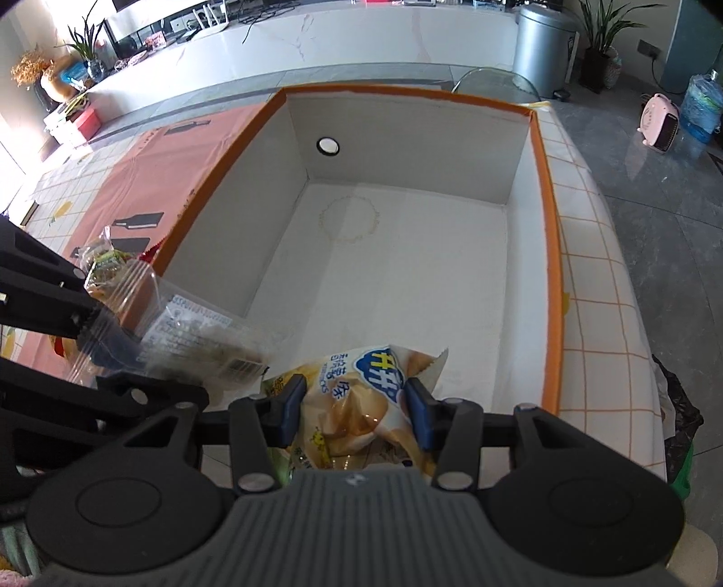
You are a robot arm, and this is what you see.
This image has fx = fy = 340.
**How far is the point at (518,277) from me, looking through this camera?**
around 22.7 centimeters

**How far is the point at (538,92) to the point at (418,42)?**
around 58.7 centimeters

**distance from camera to the point at (538,92)?**
around 111.5 centimeters

**What's the as-the-crow-flies distance from the point at (133,329) to the point at (510,232)?**
around 28.6 centimeters

**How far do you reckon the point at (518,277) is from the point at (241,80)?**
around 179.9 centimeters

**Could you estimate how far the point at (510,232) is from the camera?**
around 27.3 centimeters

